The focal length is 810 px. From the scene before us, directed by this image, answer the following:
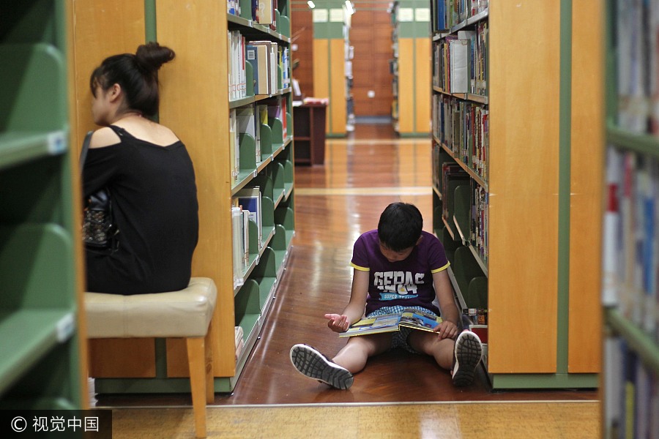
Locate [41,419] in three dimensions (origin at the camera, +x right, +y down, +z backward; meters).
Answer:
(-0.60, 0.42, -1.69)

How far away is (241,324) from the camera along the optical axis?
3879mm

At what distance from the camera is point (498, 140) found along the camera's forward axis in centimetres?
303

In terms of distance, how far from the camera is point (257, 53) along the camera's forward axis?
161 inches

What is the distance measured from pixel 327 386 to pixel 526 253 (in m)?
0.97

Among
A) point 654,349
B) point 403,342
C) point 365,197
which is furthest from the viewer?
point 365,197

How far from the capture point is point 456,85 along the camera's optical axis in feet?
12.6

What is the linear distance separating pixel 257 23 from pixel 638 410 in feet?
9.83

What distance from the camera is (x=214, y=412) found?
308 cm

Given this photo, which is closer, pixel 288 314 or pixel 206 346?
pixel 206 346

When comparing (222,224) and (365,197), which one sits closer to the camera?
(222,224)

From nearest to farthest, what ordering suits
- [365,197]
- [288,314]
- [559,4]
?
[559,4] → [288,314] → [365,197]

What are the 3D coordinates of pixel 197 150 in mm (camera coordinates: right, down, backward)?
(-505, -265, -3082)

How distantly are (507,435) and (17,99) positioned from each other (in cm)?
198

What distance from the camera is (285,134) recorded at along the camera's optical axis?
234 inches

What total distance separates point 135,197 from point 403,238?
1177 millimetres

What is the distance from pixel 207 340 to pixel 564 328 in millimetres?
1378

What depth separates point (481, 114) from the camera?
11.8ft

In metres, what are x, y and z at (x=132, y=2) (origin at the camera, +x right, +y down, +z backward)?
(-0.73, -0.81, -3.00)

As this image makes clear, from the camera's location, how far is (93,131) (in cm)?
282

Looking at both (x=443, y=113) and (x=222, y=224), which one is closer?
(x=222, y=224)

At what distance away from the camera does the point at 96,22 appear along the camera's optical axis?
9.91 ft

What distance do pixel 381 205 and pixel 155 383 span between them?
4.72 metres
